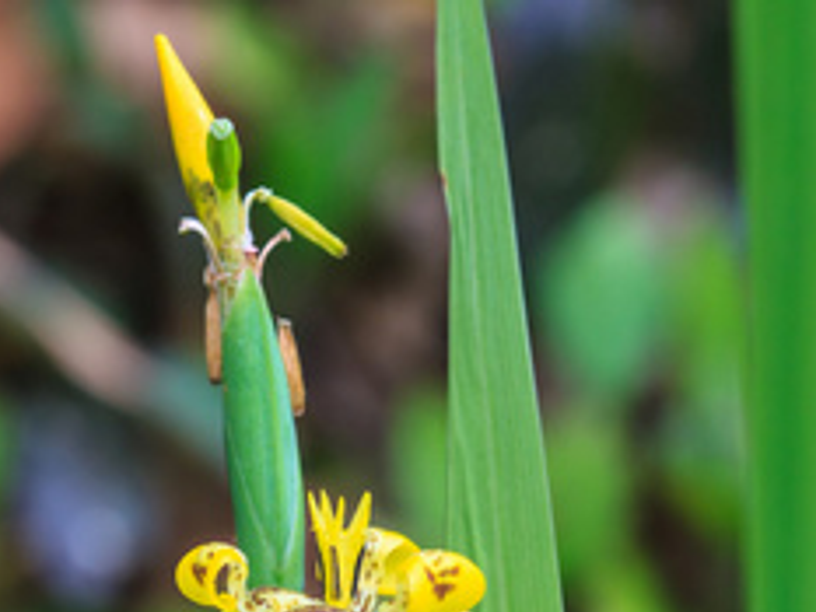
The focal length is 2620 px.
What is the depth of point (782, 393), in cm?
23.1
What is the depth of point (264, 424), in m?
0.268
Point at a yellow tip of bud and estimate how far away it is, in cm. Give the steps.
Pixel: (187, 120)
Edge pixels: (162, 36), (197, 197)
Span in pixels = √((197 - 162)² + (197 - 36)²) = 165 px
Physical span ≈ 1.8 cm
Distance = focal length · physical span / span in pixels = 2620 · 1.8 / 165 = 28.6 cm
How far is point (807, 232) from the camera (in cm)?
22.7
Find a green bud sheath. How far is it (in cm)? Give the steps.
Pixel: (260, 442)
Edge pixels: (243, 274), (278, 585)
Span in pixels = √((278 - 243)² + (585 - 274)²) = 313 px
Physical span ≈ 3.2 cm
Distance = focal length · physical span / span in pixels = 2620 · 3.2 / 313 = 26.8 cm
